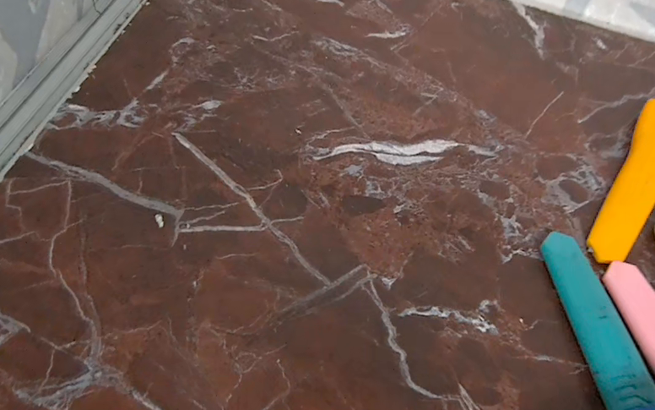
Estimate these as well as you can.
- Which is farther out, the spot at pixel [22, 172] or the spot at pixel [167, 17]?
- the spot at pixel [167, 17]
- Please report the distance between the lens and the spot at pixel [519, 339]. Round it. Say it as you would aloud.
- thirty-one centimetres
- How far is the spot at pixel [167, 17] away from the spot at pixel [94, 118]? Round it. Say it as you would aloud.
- ten centimetres
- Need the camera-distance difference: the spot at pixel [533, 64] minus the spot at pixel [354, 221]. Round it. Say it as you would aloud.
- nine centimetres
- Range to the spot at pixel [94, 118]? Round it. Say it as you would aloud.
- thirty-seven centimetres
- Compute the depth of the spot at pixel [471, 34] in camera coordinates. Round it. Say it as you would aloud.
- forty-five centimetres
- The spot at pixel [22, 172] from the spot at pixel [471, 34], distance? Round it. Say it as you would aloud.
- thirty-three centimetres
